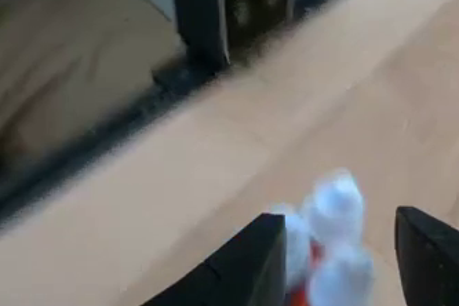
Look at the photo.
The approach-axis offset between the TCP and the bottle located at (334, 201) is 1.2 centimetres.
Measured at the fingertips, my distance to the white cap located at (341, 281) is 1.6 centimetres.
